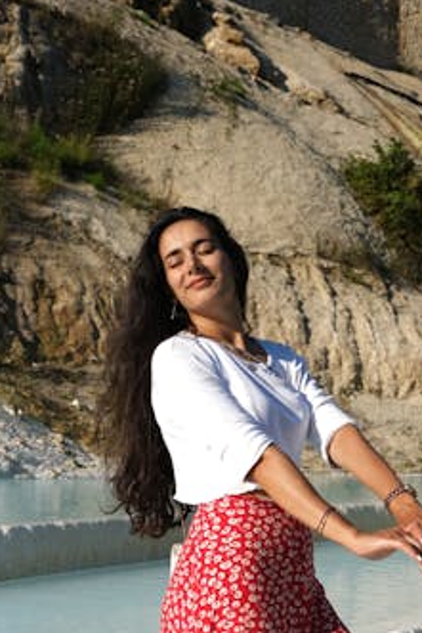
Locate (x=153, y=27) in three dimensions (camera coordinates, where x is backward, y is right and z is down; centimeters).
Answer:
(-2037, -79, -403)

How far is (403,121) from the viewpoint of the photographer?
24.5 meters

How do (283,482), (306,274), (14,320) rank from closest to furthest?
(283,482)
(14,320)
(306,274)

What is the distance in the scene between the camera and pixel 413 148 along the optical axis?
75.5ft

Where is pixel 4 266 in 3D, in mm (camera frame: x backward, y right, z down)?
(-14338, -2033, -484)

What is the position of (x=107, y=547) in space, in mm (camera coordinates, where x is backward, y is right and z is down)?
(-7100, -515, 1152)

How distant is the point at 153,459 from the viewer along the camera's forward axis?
2664mm

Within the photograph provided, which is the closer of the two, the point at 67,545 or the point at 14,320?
the point at 67,545

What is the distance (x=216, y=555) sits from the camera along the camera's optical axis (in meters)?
2.35

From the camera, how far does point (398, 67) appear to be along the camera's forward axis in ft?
126

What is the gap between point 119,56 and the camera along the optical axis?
1839 cm

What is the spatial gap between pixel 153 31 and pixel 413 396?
739 cm

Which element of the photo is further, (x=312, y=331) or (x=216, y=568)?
(x=312, y=331)

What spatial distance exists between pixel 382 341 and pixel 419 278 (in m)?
2.38

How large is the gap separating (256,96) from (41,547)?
14.2m

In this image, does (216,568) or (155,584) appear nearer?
(216,568)

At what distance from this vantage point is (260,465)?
230cm

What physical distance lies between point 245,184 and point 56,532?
11.1 m

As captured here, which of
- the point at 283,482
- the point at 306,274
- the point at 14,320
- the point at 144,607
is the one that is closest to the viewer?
the point at 283,482

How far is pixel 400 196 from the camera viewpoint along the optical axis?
18425 mm

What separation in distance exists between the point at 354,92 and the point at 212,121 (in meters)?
6.84

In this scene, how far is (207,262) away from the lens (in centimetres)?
262

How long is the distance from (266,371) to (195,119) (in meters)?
16.0
